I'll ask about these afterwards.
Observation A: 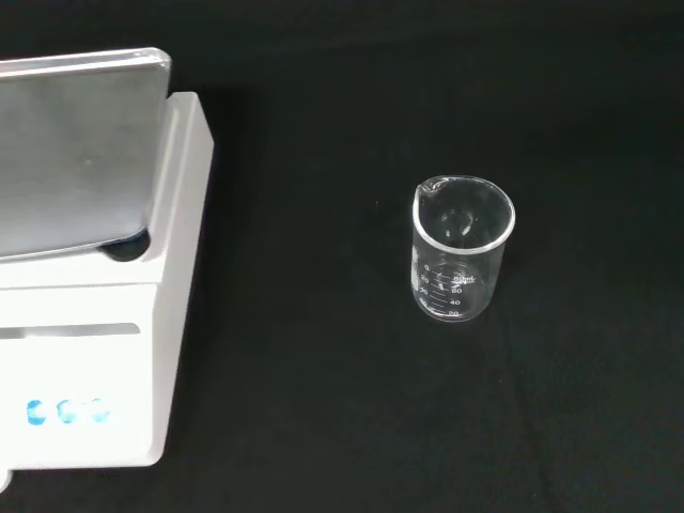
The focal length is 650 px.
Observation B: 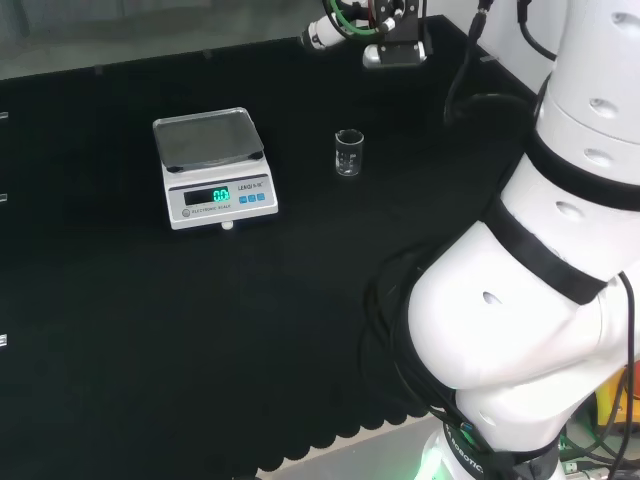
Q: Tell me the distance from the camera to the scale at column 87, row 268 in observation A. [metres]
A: 0.360 metres
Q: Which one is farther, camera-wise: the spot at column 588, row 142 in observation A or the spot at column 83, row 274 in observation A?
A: the spot at column 588, row 142 in observation A
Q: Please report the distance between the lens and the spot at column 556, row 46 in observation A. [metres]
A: 0.530 metres
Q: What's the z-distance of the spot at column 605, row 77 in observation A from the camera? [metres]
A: 0.505 metres
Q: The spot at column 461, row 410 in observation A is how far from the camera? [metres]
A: 0.359 metres
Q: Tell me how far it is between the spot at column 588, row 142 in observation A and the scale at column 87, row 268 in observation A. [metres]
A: 0.344 metres
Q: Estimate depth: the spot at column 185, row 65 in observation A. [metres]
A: 0.543 metres
